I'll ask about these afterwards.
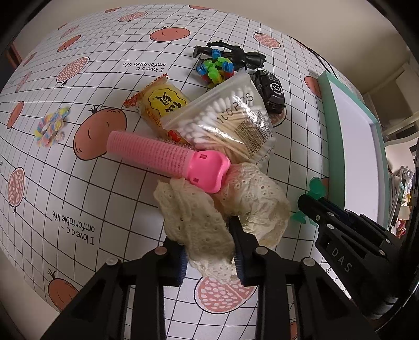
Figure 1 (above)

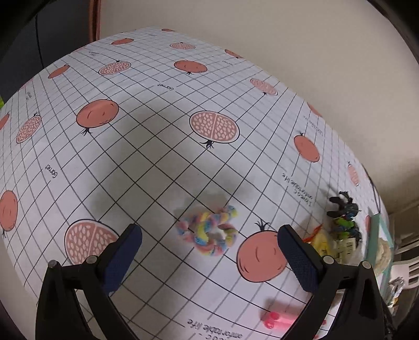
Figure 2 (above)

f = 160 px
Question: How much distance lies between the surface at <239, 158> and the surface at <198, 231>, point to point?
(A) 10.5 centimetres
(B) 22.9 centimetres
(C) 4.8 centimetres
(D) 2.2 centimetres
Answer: A

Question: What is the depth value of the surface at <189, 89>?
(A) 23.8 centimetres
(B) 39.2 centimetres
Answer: A

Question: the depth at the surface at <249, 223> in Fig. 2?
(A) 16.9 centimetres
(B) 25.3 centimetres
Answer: A

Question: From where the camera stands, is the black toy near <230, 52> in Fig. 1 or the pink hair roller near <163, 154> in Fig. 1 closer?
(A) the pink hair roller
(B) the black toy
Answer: A

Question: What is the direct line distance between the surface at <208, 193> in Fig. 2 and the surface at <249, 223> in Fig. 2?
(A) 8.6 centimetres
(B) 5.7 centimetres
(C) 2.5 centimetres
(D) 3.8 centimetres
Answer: B

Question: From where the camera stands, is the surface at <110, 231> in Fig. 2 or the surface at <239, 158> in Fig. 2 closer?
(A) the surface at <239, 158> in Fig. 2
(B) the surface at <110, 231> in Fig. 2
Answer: B

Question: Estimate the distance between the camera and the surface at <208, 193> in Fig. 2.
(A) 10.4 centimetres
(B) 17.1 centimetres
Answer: B

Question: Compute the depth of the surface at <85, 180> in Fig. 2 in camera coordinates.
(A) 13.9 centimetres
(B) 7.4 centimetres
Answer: A

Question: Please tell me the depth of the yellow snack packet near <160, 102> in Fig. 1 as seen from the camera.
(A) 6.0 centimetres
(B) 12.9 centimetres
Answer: B

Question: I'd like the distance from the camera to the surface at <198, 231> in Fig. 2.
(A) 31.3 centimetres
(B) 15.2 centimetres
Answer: B

